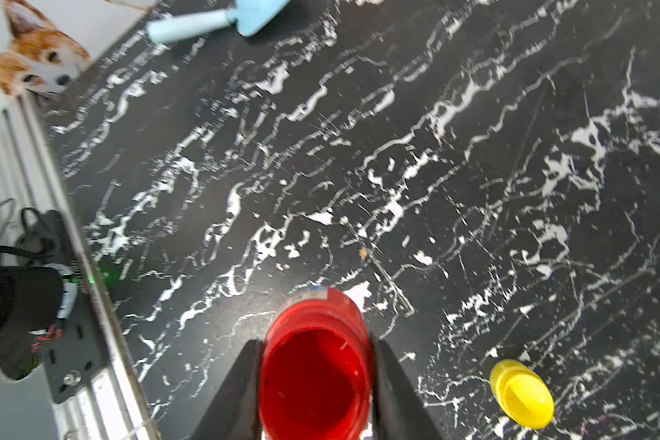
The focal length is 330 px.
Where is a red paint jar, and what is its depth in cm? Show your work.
Pixel: (314, 390)
Opposite edges: (259, 372), (375, 372)
Span in the image = 375 - 259 = 116 px
Actual span ≈ 2.9 cm
Distance from the camera = focal length * actual span / span in the image = 330 * 2.9 / 116 = 8.2 cm
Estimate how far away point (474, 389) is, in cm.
25.2
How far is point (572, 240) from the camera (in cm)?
25.9
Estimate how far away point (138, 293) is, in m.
0.355
